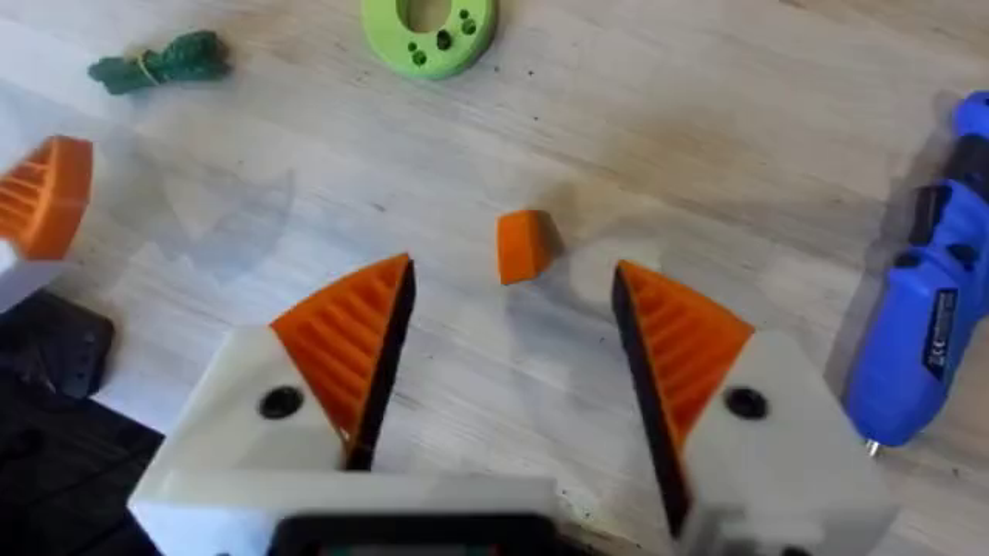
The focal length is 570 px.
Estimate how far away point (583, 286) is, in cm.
38.9
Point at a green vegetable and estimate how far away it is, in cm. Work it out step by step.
Position in the image: (155, 62)
Endpoints: (88, 72), (227, 52)
Size in the image = sqrt((227 - 88)^2 + (72 - 52)^2) = 140 px
Actual size ≈ 10.1 cm
Distance = focal length * actual size / size in the image = 570 * 10.1 / 140 = 41.1 cm
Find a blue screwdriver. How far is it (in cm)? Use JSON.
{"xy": [927, 323], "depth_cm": 31.5}
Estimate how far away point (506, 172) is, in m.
0.39
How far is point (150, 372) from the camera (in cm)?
45.4
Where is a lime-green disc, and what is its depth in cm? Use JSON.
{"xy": [430, 23], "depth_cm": 39.3}
